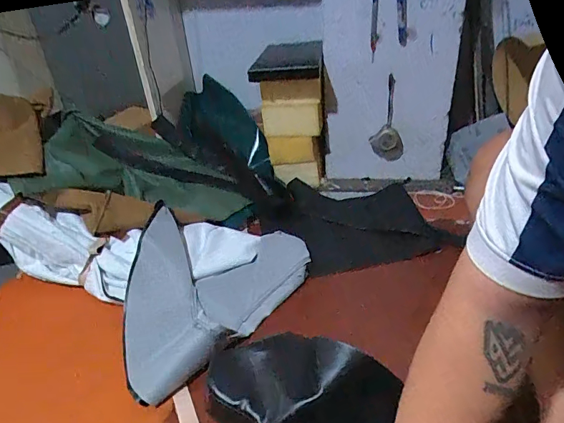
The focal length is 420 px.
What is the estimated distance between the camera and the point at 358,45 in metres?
0.952

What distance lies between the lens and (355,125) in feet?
3.595

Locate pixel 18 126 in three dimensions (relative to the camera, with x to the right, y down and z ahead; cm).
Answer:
(-59.2, -19.2, 94.3)

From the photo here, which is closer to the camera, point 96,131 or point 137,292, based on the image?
point 137,292

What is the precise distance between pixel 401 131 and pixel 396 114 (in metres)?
0.049

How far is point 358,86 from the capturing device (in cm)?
100.0

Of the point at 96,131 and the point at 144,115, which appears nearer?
the point at 96,131

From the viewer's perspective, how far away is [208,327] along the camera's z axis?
0.686 metres

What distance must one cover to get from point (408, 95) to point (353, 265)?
0.441 metres

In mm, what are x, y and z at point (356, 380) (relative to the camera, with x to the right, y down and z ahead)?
(93, 210, 519)

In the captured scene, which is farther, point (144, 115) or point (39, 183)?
point (144, 115)

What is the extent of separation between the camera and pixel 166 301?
2.585ft

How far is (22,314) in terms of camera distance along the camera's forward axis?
78.8 cm

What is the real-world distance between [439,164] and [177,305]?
0.746 meters

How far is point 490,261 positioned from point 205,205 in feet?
2.717

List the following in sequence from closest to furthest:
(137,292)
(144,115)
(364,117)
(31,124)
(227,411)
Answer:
(227,411) → (137,292) → (31,124) → (364,117) → (144,115)

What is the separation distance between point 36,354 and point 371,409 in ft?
1.901

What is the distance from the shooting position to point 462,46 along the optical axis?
0.953 metres

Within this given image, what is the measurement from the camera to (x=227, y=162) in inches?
44.88

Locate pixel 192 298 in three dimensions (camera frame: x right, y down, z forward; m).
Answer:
(-0.173, 0.169, 0.814)

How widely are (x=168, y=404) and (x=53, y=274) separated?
42.6 centimetres

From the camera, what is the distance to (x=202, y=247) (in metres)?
0.904

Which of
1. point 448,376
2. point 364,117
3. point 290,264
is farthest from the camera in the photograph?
point 364,117
